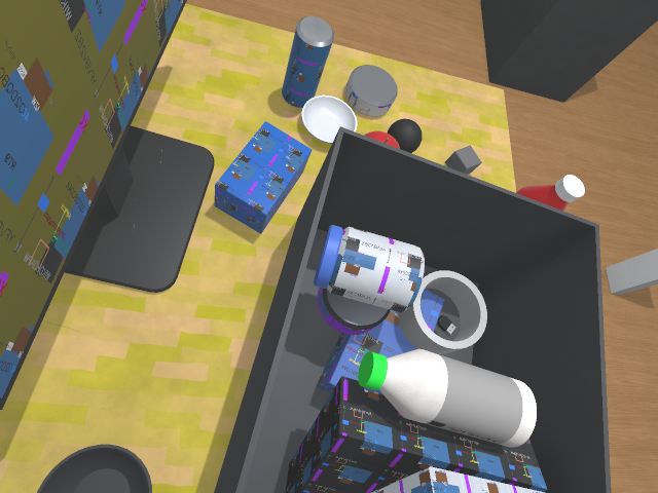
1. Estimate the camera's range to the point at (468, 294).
51.3 centimeters
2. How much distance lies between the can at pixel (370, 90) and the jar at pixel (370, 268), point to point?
39.0 centimeters
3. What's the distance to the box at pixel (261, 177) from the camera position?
54.8 centimeters
